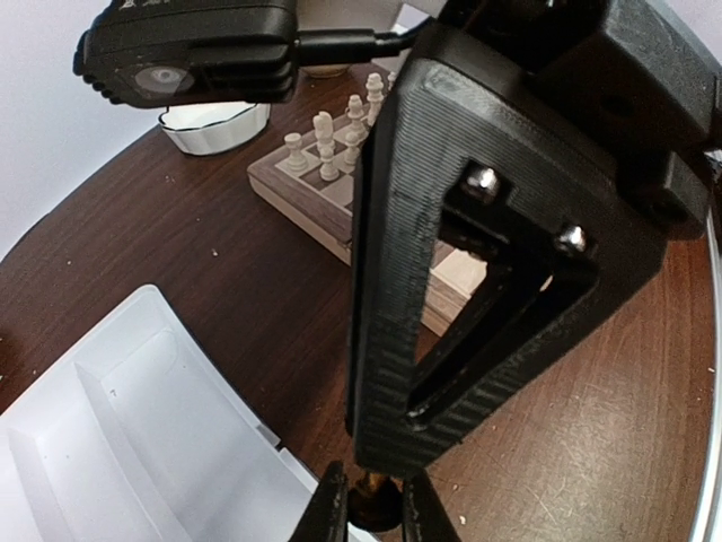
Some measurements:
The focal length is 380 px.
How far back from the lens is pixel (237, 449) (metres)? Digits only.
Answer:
0.201
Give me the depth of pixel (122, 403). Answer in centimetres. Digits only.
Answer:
21.6
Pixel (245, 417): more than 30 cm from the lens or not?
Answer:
no
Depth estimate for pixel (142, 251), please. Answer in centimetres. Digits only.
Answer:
30.8
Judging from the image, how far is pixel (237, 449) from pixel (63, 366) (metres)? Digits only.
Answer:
0.137
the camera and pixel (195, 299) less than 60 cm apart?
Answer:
yes
